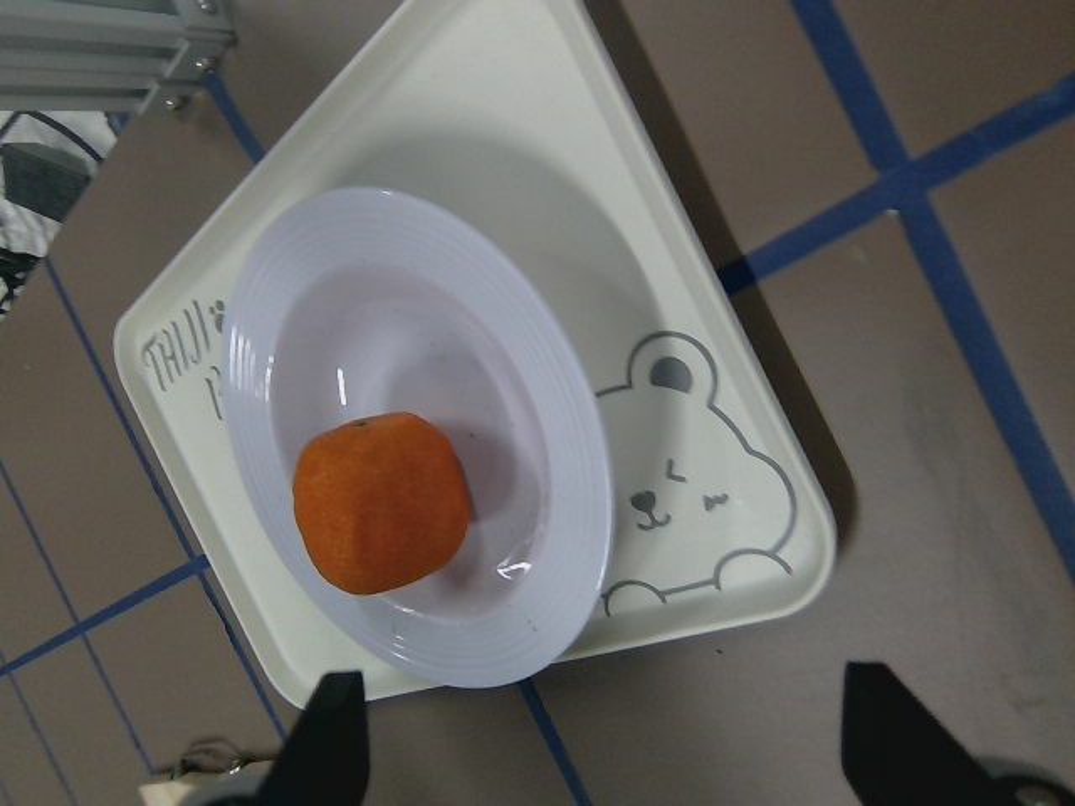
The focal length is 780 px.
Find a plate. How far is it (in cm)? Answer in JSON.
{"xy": [375, 306], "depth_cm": 32.6}
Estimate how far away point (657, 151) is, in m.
0.270
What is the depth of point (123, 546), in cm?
53.2
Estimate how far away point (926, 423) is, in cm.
25.1
